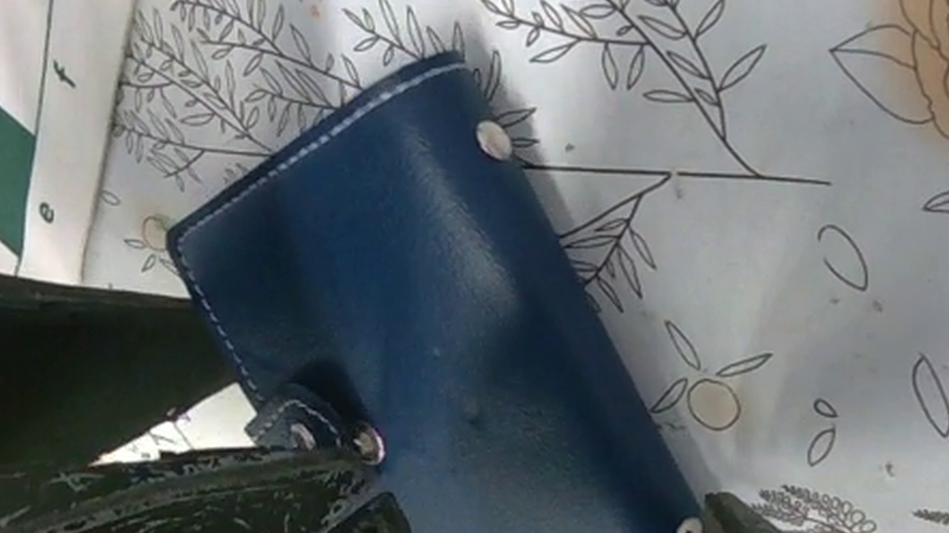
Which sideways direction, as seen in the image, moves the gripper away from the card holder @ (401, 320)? Right
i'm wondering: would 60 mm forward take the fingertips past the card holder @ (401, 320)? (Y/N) Y
